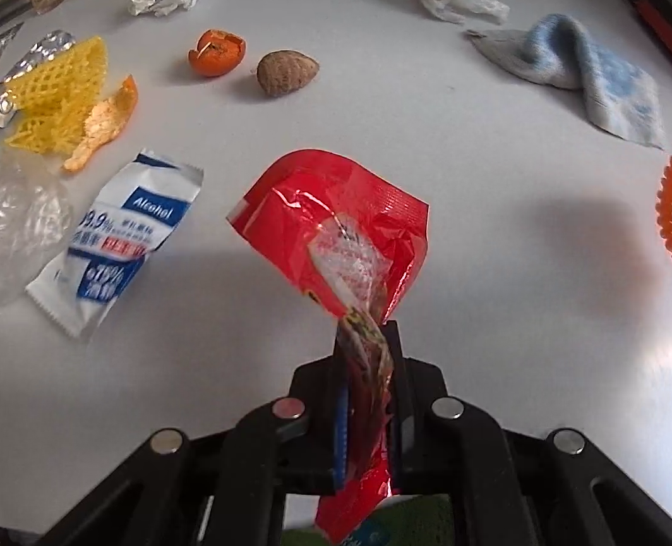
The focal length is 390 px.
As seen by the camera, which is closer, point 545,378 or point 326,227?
point 326,227

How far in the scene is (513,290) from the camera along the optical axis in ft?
0.610

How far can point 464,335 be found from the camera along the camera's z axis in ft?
0.587

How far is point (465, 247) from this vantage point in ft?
0.635

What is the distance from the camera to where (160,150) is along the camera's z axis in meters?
0.215

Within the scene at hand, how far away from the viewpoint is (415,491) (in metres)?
0.067

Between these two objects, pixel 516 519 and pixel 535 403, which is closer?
pixel 516 519

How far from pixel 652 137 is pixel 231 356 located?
33.7cm

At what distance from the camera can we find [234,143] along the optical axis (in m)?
0.216

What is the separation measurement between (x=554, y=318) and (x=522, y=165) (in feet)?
0.312

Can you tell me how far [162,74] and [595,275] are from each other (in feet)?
1.049

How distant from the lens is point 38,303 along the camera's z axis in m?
0.182

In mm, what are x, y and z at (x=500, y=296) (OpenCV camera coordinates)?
(83, 13, 185)

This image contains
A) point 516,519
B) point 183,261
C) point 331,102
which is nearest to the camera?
point 516,519

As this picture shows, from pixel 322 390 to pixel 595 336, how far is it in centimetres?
16.9

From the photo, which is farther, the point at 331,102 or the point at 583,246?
the point at 331,102

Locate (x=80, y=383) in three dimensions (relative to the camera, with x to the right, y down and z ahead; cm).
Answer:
(-13.6, 6.1, 16.9)

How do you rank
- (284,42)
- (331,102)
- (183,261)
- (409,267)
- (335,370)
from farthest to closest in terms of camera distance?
(284,42) → (331,102) → (183,261) → (409,267) → (335,370)

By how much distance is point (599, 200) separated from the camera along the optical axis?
20.4 centimetres

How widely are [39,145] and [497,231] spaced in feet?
1.001

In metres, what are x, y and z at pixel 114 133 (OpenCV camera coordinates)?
(-0.149, -0.088, 0.216)

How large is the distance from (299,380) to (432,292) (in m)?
0.110

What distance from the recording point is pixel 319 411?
0.267 feet
